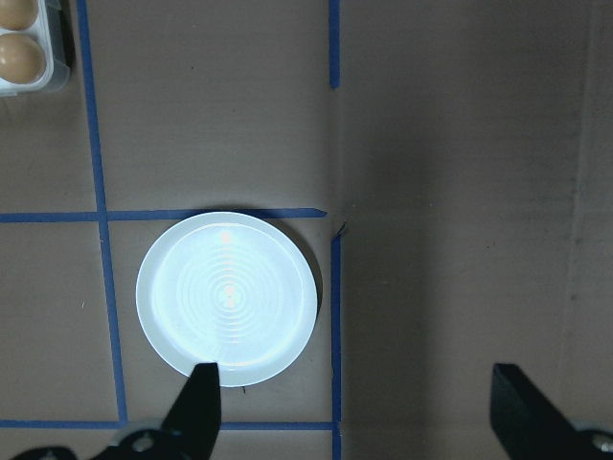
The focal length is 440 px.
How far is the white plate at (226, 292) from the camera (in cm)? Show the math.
Actual span ≈ 18.2 cm
Edge pixels: (139, 272), (313, 323)
Span in the image = √((313 − 139)² + (323 − 272)²) = 181 px
Distance from the camera = focal length × actual span / span in the image = 440 × 18.2 / 181 = 44.2 cm
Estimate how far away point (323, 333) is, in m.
0.463
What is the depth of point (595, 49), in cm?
40.3
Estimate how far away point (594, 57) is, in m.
0.404
